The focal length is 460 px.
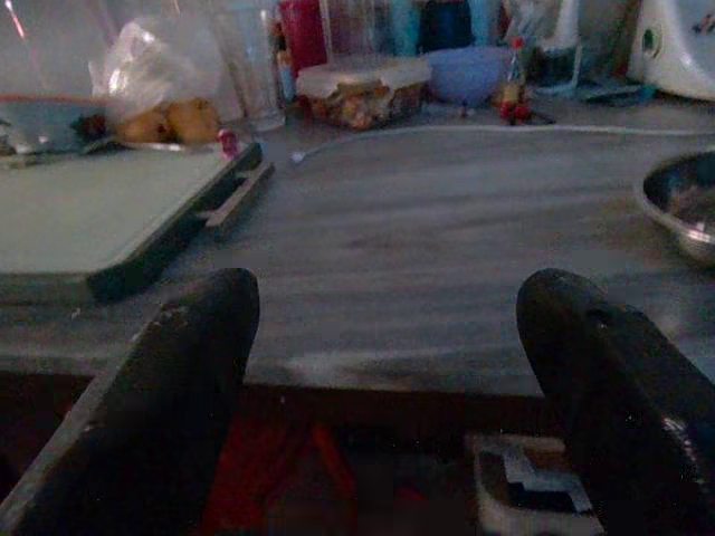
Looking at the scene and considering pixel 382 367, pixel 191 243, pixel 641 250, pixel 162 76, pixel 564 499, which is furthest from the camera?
pixel 564 499

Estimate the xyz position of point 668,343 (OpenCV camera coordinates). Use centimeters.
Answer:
(4.7, 1.2, 7.0)

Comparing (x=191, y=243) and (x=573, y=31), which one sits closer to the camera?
(x=191, y=243)

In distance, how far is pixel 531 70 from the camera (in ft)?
2.044

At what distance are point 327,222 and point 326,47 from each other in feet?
1.112

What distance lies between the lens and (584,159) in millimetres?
398

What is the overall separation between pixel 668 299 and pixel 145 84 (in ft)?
1.639

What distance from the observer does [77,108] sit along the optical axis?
47.6 centimetres

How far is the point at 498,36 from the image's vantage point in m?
0.656

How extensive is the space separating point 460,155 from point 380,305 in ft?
0.795

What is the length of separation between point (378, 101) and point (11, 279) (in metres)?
0.391

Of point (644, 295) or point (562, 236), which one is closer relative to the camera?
point (644, 295)

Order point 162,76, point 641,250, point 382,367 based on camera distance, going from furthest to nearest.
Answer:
point 162,76 > point 641,250 > point 382,367

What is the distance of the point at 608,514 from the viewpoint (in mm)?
70

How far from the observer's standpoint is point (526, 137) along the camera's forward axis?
46.0 cm

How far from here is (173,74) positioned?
484 millimetres

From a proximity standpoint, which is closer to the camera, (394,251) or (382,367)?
(382,367)

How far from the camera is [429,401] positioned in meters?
0.206

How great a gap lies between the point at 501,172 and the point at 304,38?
0.347 metres

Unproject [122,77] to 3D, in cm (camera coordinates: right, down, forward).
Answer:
(-25.1, -19.8, 47.3)

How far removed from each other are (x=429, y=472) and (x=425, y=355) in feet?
2.511

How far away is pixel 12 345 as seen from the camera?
0.797 ft

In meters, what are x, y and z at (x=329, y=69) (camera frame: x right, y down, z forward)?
(-0.039, -0.230, 0.531)
